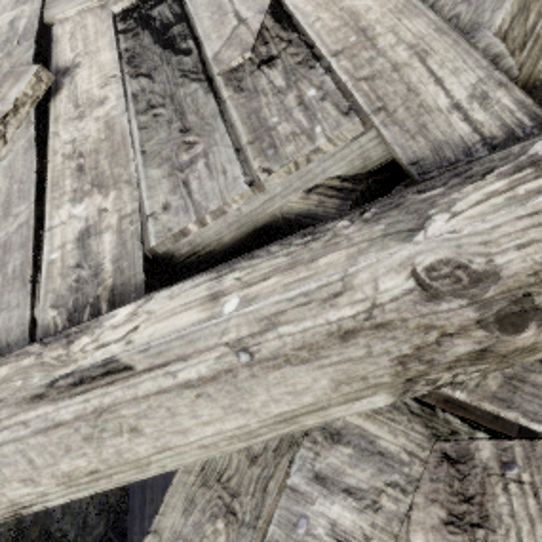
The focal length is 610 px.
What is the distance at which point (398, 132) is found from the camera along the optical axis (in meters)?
1.70

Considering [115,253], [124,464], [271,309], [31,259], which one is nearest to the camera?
[271,309]

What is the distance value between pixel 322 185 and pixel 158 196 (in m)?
0.57

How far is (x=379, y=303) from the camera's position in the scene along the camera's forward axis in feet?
4.05

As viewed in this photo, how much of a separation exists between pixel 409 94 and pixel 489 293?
835 mm

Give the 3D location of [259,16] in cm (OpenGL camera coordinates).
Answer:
(-5, 109, -247)

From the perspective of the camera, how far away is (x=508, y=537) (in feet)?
4.27

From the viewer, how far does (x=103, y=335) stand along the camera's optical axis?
1599 millimetres

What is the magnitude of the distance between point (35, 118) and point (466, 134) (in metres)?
2.01

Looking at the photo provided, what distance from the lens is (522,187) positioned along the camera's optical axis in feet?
3.79

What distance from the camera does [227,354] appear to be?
1380 millimetres

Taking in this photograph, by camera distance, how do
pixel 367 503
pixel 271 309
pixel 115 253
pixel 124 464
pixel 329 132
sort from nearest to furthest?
1. pixel 271 309
2. pixel 367 503
3. pixel 124 464
4. pixel 329 132
5. pixel 115 253

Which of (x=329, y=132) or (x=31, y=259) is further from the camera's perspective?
(x=31, y=259)

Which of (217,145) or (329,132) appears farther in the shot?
(217,145)

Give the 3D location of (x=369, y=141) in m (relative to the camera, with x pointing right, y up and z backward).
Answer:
(0.32, 0.42, -1.87)

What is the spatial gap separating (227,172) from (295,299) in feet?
2.59

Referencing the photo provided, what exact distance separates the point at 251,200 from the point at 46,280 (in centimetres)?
72

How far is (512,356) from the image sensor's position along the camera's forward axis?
1.24 m

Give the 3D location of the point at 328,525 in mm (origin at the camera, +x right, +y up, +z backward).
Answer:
(137, -560, -1468)

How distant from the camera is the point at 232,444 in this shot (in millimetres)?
1505

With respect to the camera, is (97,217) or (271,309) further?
(97,217)

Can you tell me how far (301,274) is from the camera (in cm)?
135

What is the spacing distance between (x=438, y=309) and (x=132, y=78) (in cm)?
205
